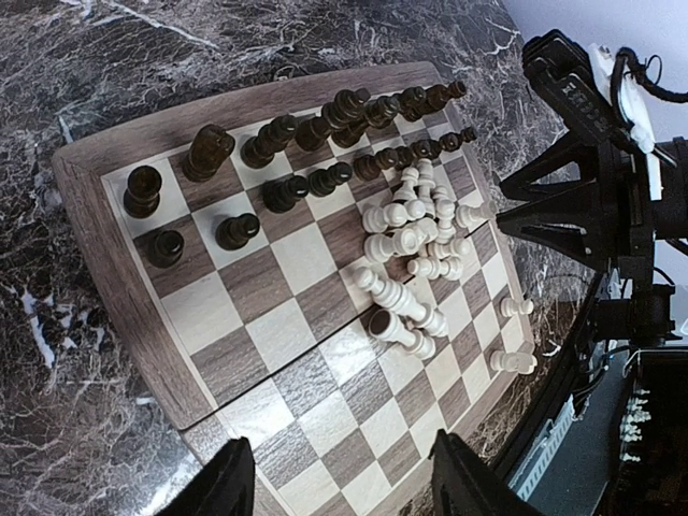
The estimated depth of pixel <298, 140> from the camera is 0.197 metres.
Along the camera's viewing axis, pixel <540, 117> is 0.446 metres out.
Measured from the camera, the farther of pixel <57, 238> and pixel <589, 368> is pixel <589, 368>.
From the look of it, pixel <68, 209> is 0.132 metres from the camera.
The Euclidean distance from pixel <589, 368> to pixel <68, 209> measures 0.618 metres.
Between pixel <334, 397> and pixel <620, 338>, the lens is nearest to pixel <334, 397>.
